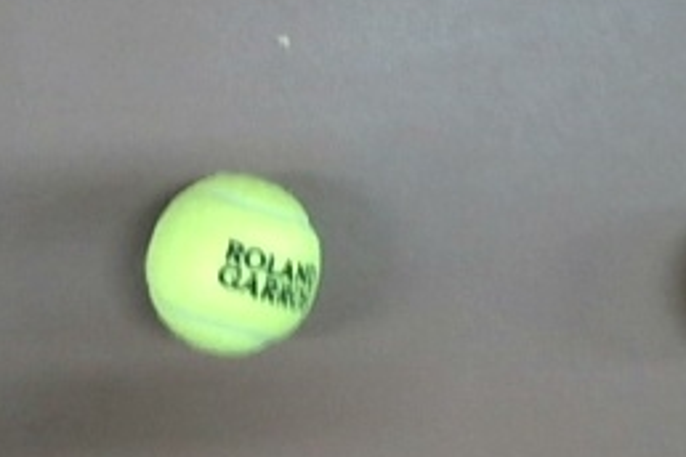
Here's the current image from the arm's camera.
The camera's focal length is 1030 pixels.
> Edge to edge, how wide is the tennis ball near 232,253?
6.4 cm
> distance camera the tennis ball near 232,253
37.2 cm
